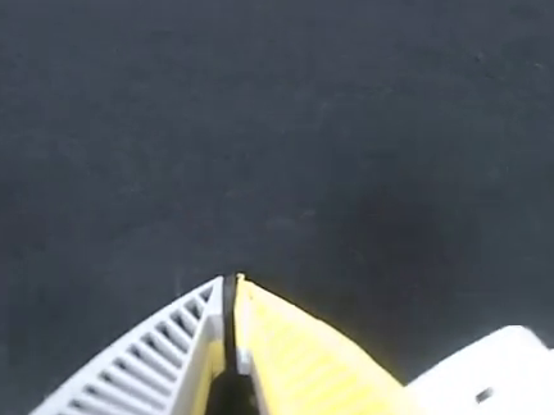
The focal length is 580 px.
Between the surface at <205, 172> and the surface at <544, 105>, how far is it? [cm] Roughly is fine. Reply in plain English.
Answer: approx 11 centimeters
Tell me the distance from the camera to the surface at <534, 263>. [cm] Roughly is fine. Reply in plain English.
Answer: That's 15 centimeters.
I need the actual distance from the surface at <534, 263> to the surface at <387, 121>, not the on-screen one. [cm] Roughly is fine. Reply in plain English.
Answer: They're about 6 centimeters apart.
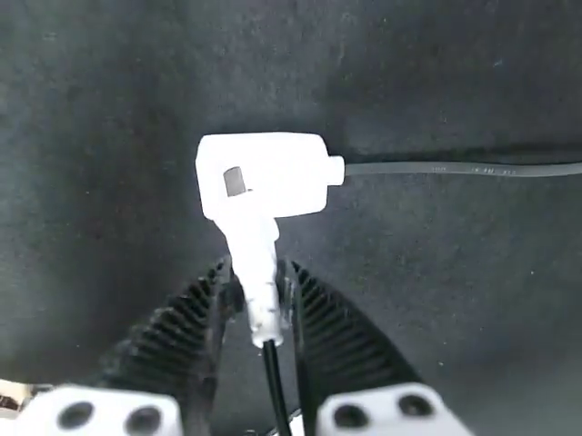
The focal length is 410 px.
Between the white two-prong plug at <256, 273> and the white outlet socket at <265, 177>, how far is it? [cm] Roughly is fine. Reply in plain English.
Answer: approx 4 centimeters
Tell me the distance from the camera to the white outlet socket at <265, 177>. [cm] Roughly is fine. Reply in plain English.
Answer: That's 15 centimeters.
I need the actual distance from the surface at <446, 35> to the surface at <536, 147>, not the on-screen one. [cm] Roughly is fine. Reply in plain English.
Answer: They're about 6 centimeters apart.
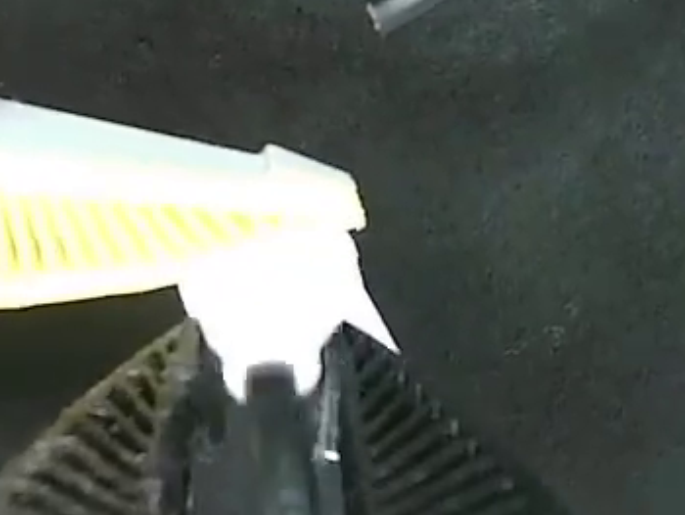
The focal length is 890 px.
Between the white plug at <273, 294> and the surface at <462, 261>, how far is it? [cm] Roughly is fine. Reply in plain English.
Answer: approx 11 centimeters
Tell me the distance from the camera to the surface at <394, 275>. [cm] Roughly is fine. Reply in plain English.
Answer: That's 23 centimeters.
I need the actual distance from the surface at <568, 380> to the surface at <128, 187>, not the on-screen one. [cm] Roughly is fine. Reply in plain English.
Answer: They're about 16 centimeters apart.
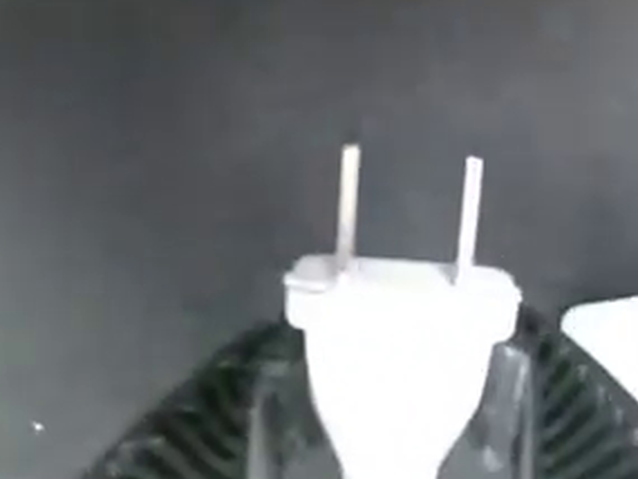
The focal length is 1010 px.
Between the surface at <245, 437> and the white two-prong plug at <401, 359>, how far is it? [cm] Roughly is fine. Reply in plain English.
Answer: approx 2 centimeters
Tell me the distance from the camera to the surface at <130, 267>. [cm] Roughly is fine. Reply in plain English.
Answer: That's 18 centimeters.
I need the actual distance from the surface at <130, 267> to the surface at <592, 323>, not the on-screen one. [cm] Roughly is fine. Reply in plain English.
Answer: They're about 8 centimeters apart.
